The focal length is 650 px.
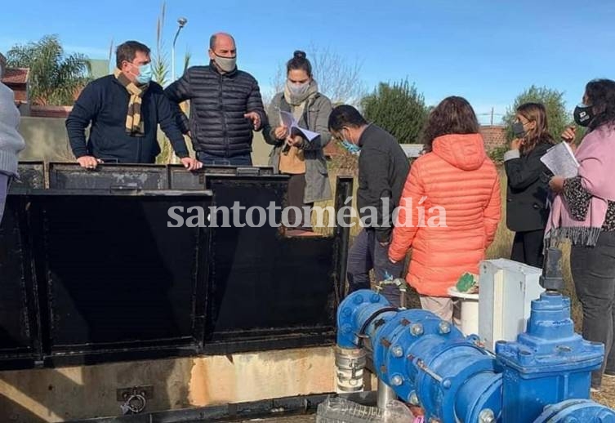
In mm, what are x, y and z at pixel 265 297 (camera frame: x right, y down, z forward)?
(-228, 471, 3547)

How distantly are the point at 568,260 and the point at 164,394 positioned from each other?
509cm

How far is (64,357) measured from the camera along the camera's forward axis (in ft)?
10.5

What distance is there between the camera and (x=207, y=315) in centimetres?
344

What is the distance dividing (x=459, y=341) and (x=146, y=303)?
2.03 m

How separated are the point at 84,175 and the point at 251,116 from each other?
1.27 meters

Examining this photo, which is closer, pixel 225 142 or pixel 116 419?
pixel 116 419

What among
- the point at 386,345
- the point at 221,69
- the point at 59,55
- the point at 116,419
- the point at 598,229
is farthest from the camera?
the point at 59,55

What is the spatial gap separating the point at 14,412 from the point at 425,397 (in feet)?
7.99

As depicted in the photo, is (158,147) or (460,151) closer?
(460,151)

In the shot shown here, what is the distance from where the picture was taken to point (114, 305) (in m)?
3.26

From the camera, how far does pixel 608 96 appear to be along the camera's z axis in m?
3.75

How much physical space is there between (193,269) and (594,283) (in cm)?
233

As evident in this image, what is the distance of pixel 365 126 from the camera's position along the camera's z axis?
440 centimetres

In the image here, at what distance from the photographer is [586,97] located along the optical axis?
12.7ft

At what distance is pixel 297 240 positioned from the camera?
3559mm

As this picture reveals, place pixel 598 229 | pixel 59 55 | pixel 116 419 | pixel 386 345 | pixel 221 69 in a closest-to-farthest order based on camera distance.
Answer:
pixel 386 345
pixel 116 419
pixel 598 229
pixel 221 69
pixel 59 55

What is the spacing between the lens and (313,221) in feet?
16.0

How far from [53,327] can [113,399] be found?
497 millimetres

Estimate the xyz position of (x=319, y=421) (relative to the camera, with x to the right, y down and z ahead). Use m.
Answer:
(0.04, 0.68, 2.11)

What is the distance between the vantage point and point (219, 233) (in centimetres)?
336

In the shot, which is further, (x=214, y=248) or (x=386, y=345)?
(x=214, y=248)

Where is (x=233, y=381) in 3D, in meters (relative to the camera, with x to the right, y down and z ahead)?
(-0.40, 0.94, 3.57)
